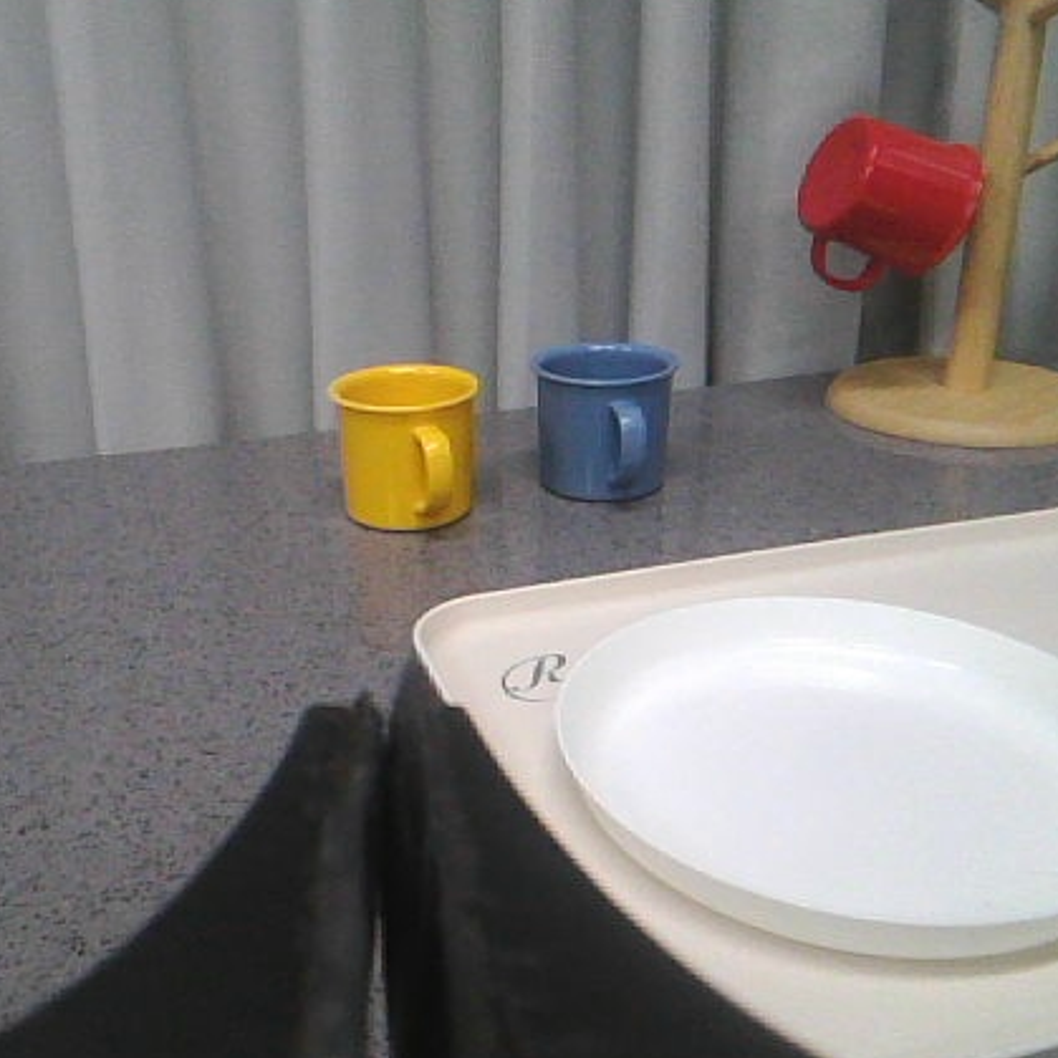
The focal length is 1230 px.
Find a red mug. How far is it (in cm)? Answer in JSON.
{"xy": [890, 190], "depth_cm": 68.3}
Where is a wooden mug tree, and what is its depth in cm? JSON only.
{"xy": [970, 397], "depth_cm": 75.9}
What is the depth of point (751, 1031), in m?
0.068
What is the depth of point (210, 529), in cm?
65.6
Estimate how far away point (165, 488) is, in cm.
71.8
